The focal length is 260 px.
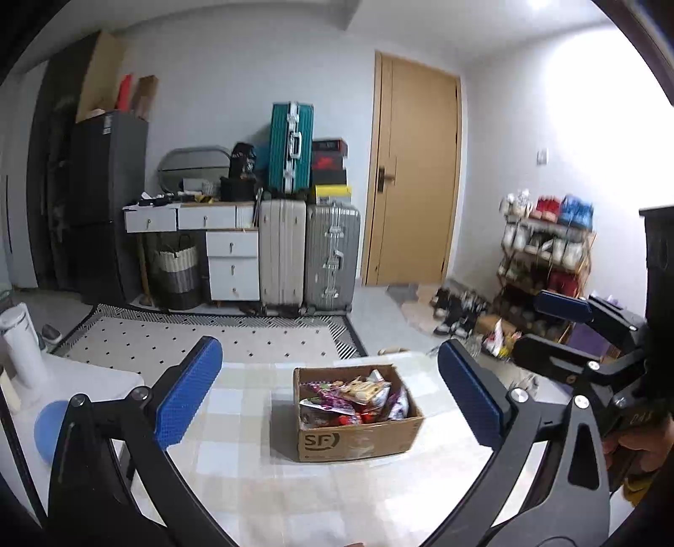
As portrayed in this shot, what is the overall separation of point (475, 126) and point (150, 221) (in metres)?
3.851

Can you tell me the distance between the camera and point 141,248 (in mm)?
2023

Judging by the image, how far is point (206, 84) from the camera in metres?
1.973

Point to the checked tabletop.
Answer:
[236,476]

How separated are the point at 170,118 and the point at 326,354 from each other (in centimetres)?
276.4

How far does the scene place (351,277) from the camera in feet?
7.845

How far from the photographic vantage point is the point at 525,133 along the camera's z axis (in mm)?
1859

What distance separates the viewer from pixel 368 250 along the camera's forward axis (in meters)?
3.008

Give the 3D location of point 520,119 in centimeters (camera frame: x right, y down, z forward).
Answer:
(204.1, -154.2, 189.6)

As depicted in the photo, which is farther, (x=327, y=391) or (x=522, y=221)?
(x=522, y=221)

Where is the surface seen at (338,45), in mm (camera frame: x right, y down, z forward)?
(73, -2491, 2170)

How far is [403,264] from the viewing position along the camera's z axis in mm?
3138

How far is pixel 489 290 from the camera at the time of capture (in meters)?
2.481

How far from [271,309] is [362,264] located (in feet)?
4.004

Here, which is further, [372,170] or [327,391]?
[372,170]

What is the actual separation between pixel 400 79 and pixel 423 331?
2887mm

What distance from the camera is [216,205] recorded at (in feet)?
6.507
